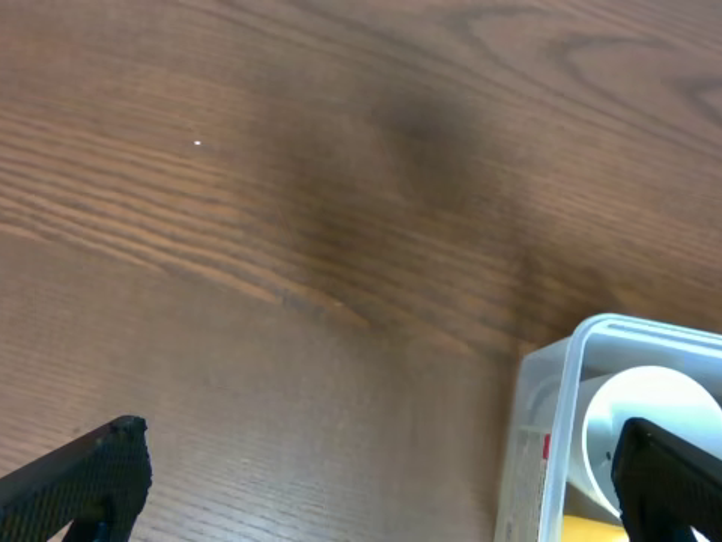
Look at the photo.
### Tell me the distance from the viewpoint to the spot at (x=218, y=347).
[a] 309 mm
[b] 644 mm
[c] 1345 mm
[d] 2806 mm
a

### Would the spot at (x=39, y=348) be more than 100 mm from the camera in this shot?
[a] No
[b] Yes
b

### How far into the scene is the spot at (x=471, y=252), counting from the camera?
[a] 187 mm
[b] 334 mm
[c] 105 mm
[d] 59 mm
b

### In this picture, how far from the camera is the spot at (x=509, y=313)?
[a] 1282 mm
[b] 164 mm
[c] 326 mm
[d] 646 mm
c

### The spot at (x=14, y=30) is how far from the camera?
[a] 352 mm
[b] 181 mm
a

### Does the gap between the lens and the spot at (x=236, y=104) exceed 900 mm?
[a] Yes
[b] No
b

